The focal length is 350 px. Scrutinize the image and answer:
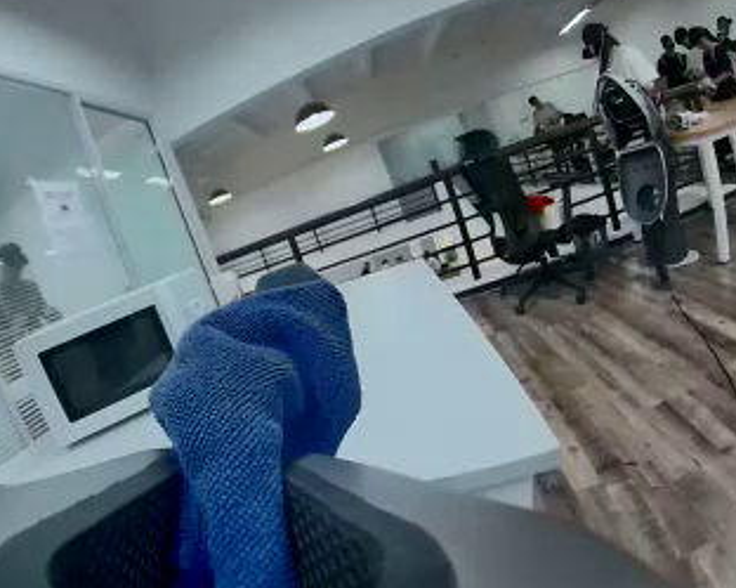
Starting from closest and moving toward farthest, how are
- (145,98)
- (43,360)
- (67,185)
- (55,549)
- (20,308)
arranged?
(55,549), (43,360), (20,308), (67,185), (145,98)

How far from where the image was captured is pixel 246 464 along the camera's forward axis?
0.274 feet

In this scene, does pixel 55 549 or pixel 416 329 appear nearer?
pixel 55 549

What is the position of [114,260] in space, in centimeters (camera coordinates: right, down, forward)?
(-137.5, -17.6, 162.1)

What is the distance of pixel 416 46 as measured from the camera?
4.135m

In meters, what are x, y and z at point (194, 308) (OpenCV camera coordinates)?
(-0.363, 0.035, 0.700)

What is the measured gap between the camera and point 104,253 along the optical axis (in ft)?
5.096

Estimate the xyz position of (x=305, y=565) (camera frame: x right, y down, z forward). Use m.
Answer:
(-0.011, 0.069, 0.080)

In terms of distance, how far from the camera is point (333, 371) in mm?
112

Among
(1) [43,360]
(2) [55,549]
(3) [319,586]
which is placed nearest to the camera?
(2) [55,549]

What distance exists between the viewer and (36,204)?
113.5cm

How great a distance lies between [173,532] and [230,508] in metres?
0.021

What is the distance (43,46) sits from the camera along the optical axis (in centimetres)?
119.8

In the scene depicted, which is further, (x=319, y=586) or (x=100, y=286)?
(x=100, y=286)

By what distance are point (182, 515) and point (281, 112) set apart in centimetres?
497.7

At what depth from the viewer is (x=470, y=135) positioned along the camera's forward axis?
2042 millimetres

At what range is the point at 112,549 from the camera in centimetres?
5.4

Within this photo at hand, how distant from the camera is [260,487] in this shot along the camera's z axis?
8.3 centimetres

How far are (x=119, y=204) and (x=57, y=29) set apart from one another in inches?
50.46

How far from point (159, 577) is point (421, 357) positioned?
53.6 centimetres

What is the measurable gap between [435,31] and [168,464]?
5.344 metres

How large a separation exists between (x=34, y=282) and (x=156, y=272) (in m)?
0.938

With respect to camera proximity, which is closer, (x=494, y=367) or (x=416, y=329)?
(x=494, y=367)
